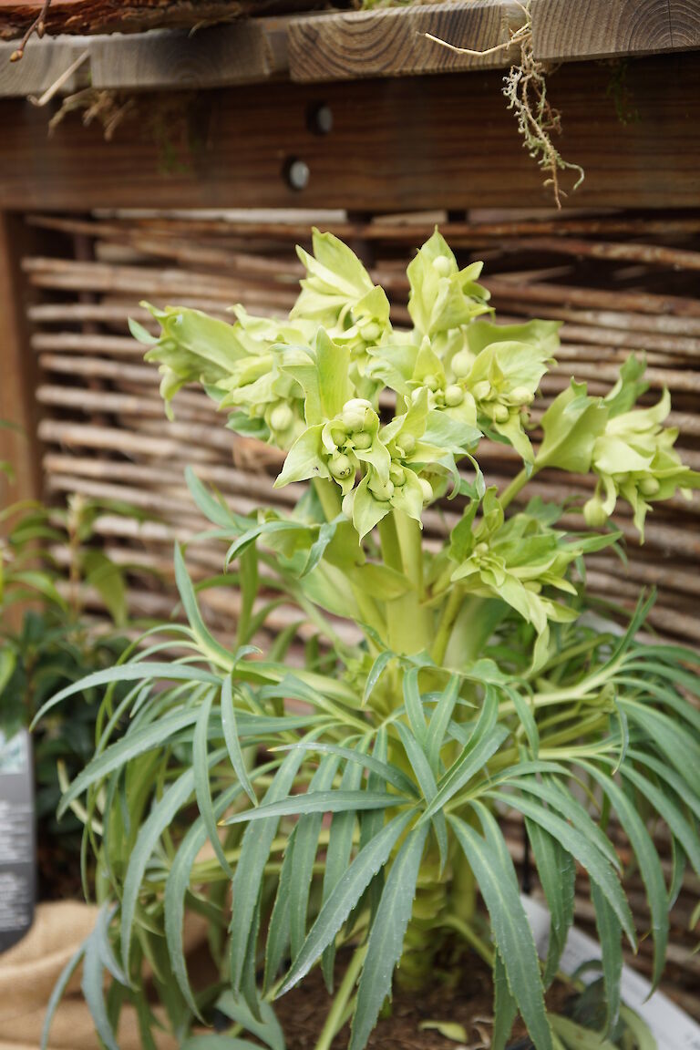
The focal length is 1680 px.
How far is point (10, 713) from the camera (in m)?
1.216
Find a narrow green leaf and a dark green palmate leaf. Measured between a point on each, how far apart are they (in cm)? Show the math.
Narrow green leaf: at (340, 852), depth ≈ 88.4 cm
Dark green palmate leaf: at (346, 897), depth ≈ 85.2 cm
Offset in the image plane ≈ 1.6 cm
Depth offset = 88.4 − 85.2 = 3.2 cm
Straight-line distance = √(offset in the image plane² + depth offset²) = √(1.6² + 3.2²) = 3.6 cm
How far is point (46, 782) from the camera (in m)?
1.251
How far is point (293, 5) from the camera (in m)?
1.052
